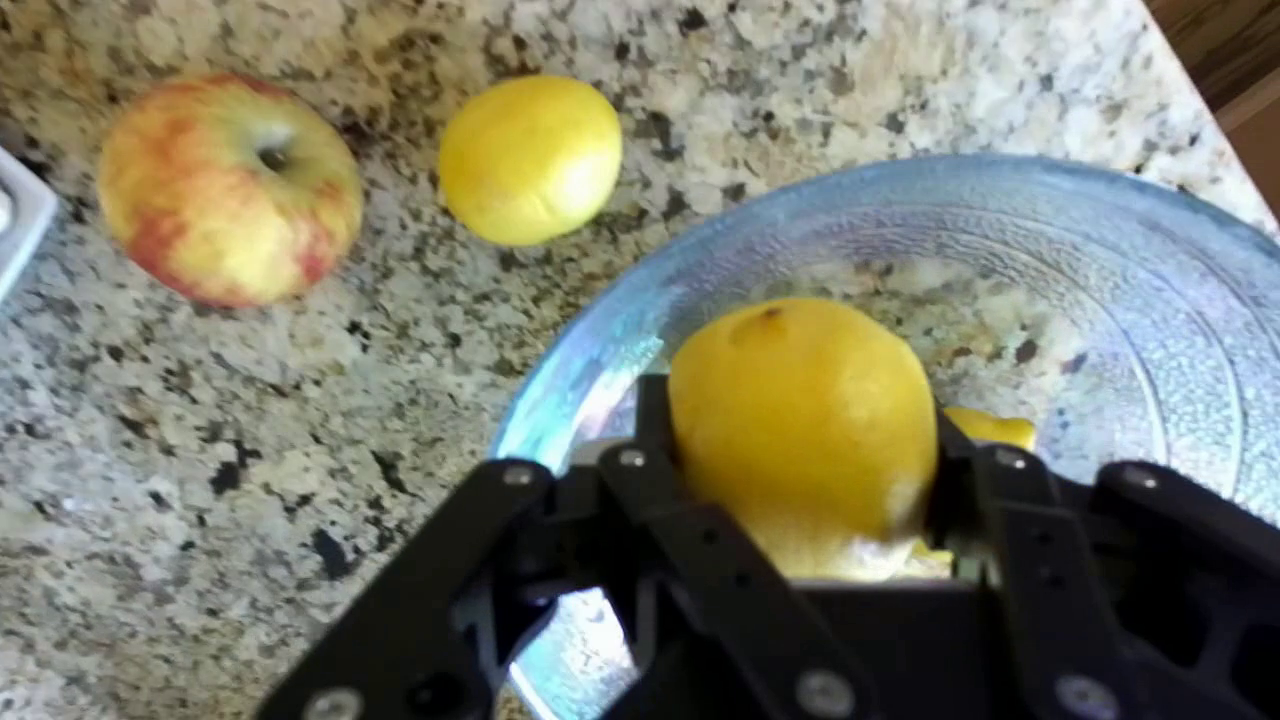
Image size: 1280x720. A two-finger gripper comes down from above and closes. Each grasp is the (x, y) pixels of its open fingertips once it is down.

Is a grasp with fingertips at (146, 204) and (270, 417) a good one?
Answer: No

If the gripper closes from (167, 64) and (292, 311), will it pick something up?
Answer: Yes

